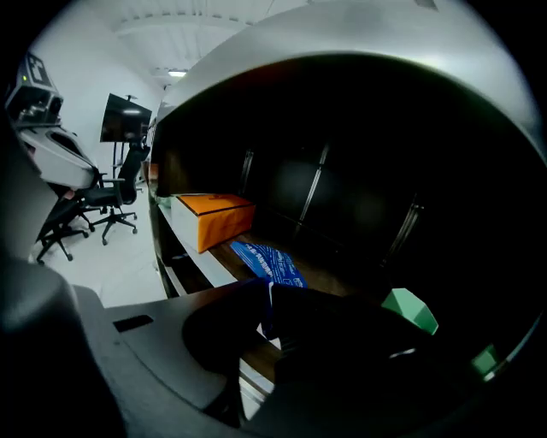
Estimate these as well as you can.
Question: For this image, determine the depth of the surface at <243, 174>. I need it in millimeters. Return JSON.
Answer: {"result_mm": 649}

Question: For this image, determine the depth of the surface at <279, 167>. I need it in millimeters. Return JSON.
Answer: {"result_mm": 545}

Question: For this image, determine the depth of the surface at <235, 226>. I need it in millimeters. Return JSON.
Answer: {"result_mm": 263}

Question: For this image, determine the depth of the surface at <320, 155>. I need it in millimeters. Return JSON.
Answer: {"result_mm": 444}

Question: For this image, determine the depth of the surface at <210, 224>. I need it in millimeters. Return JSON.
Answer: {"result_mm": 196}

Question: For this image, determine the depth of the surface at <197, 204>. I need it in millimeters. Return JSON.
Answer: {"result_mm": 197}

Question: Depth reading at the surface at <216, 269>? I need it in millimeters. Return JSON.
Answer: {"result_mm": 192}

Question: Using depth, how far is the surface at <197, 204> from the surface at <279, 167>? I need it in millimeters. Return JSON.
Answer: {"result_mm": 433}

